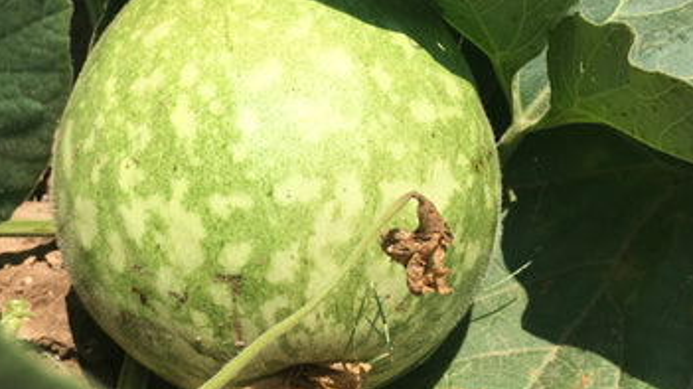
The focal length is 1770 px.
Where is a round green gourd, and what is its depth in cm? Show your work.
Pixel: (271, 166)
Endpoints: (85, 305), (449, 32)
Apparent size = √((449 − 85)² + (305 − 32)²) = 455 px
Real size ≈ 18.4 cm
Distance from the camera = focal length × real size / apparent size = 1770 × 18.4 / 455 = 71.6 cm
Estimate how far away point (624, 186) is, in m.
0.853
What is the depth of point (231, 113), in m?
0.700
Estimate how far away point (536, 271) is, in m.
0.832
